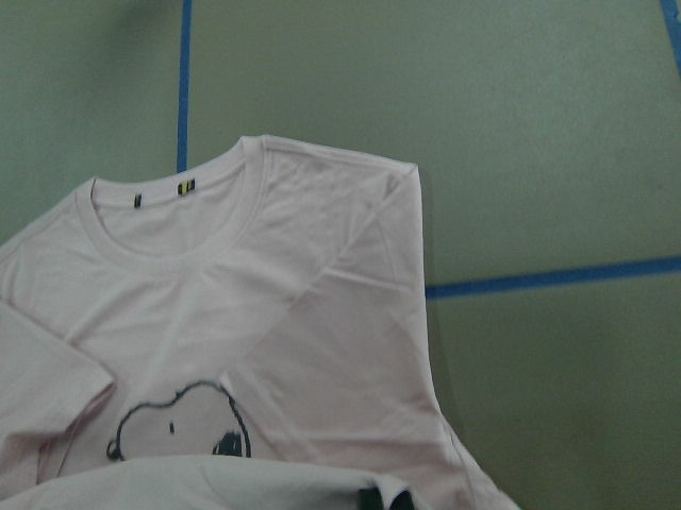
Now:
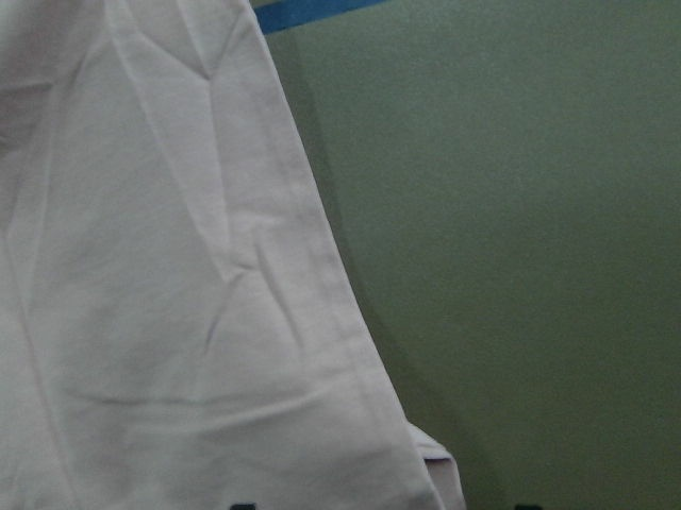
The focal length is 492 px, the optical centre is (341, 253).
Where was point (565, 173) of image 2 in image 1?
[613, 390]
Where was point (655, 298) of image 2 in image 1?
[659, 463]
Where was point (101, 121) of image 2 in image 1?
[376, 327]
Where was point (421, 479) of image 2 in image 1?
out of view
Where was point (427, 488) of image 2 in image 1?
out of view
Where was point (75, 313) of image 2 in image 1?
[353, 421]
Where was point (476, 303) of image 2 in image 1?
[562, 450]
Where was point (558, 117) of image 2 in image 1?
[610, 361]
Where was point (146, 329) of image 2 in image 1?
[389, 436]
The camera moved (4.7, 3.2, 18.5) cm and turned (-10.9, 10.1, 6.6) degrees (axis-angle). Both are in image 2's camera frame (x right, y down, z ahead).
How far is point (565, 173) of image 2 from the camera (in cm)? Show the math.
In image 1: (613, 390)
Lens distortion: small
With the camera's turn undone = (613, 390) rotated by (10.9, -10.1, -6.6) degrees = (510, 263)
Disparity in y = 263 - 173 = 90 px
Pixels from centre = 263 - 253 = 10 px
Depth = (focal length * move down - pixels from centre * move ahead) / disparity = (492 * 3.2 - 10 * 18.5) / 90 = (1574.4 - 185) / 90 = 1389.4 / 90 = 15.4 cm
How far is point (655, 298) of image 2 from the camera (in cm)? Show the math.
In image 1: (659, 463)
Lens distortion: small
With the camera's turn undone = (659, 463) rotated by (10.9, -10.1, -6.6) degrees = (549, 319)
Disparity in x = 549 - 655 = -106 px
Pixels from centre = 549 - 341 = 208 px
Depth = (focal length * move right - pixels from centre * move ahead) / disparity = (492 * 4.7 - 208 * 18.5) / (-106) = (2312.4 - 3848) / (-106) = -1535.6 / (-106) = 14.5 cm
